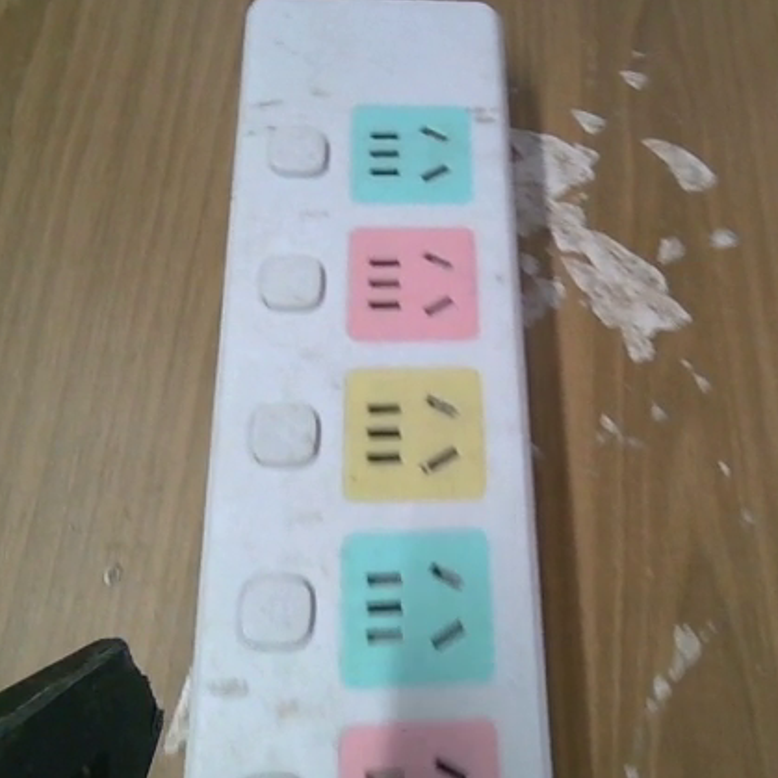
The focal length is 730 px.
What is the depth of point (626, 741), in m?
0.187
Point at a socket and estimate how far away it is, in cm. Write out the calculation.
Pixel: (414, 442)
Edges: (345, 436), (482, 433)
Apparent span = √((482 - 345)² + (436 - 433)²) = 137 px
Real span ≈ 3.3 cm
Distance from the camera = focal length · real span / apparent span = 730 · 3.3 / 137 = 17.6 cm
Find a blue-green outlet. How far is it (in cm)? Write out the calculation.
Pixel: (418, 621)
Edges: (411, 531), (418, 683)
Apparent span = √((418 - 411)² + (683 - 531)²) = 152 px
Real span ≈ 3.4 cm
Distance from the camera = focal length · real span / apparent span = 730 · 3.4 / 152 = 16.3 cm
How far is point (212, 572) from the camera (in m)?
0.164
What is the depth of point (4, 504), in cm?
19.4
